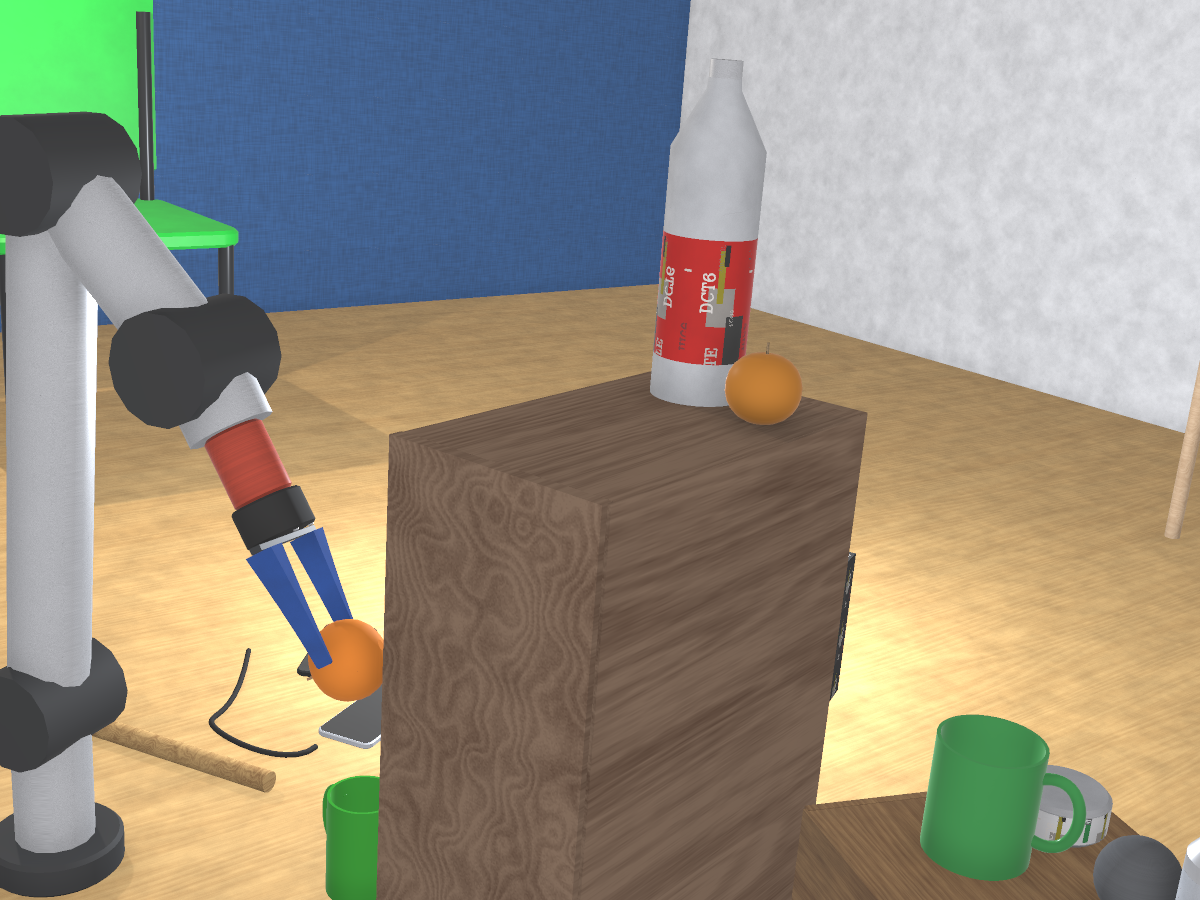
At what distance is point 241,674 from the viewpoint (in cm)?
186.0

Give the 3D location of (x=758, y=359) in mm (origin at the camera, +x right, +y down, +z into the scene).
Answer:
(140, -80, 1237)

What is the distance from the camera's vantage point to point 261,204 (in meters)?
3.896

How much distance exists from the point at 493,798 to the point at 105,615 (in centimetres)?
106.7

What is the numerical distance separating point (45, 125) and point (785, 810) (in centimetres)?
93.0

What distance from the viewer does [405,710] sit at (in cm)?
120.5

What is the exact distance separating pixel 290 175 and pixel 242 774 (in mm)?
2631

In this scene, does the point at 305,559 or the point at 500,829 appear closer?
the point at 500,829

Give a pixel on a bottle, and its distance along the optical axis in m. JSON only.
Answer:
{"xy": [708, 244], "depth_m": 1.261}

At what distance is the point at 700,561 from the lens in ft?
3.750

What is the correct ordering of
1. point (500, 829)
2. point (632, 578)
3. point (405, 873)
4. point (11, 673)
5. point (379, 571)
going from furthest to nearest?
point (379, 571) > point (11, 673) > point (405, 873) > point (500, 829) > point (632, 578)

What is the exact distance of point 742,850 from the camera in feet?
4.376

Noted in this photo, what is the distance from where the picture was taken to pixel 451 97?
13.689 feet

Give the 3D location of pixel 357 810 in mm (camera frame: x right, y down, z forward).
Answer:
(-252, 375, 1457)

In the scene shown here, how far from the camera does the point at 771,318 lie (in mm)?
4442

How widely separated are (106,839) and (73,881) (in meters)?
0.053

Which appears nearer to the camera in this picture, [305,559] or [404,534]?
[404,534]

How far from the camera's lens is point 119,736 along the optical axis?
65.53 inches
